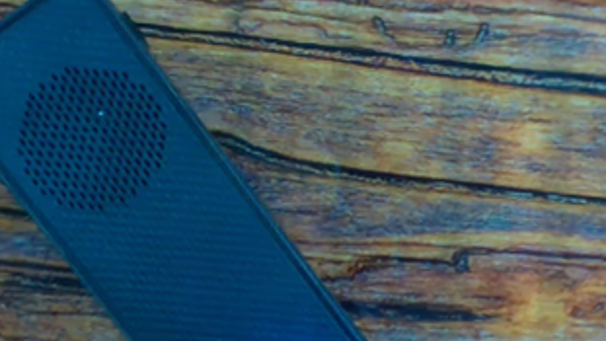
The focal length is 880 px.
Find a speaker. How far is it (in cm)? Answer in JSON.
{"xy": [57, 92], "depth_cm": 26.8}
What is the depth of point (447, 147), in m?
0.332
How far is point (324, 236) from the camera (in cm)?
33.4
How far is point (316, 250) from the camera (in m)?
0.334
